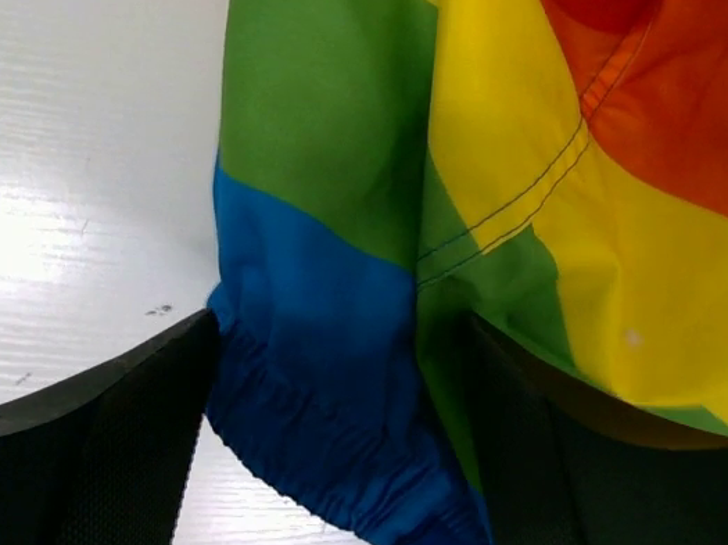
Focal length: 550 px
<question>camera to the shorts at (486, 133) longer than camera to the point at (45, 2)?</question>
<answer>No</answer>
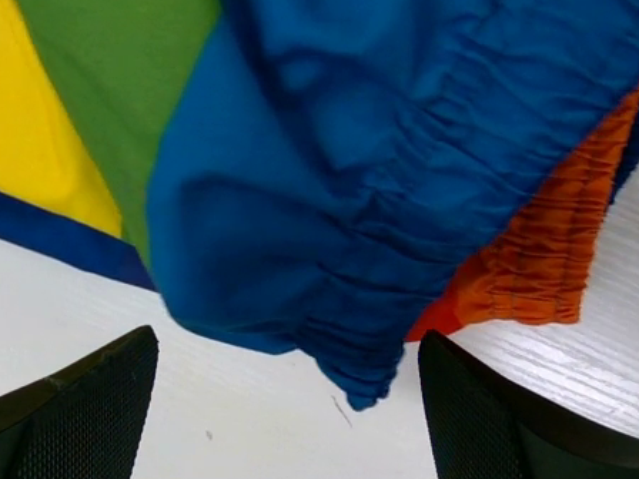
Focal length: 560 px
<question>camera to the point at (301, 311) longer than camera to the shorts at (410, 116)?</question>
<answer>Yes</answer>
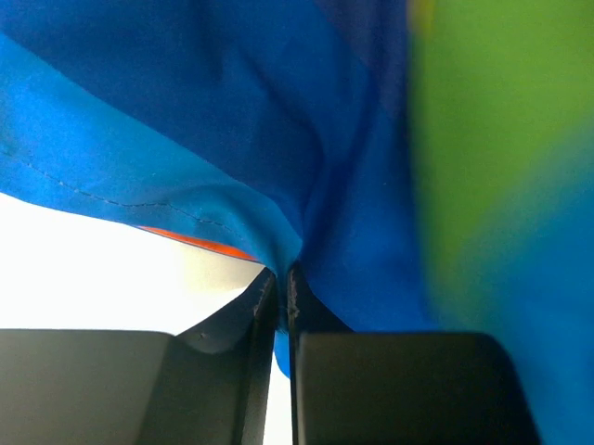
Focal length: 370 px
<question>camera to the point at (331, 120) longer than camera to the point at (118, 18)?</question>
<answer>Yes</answer>
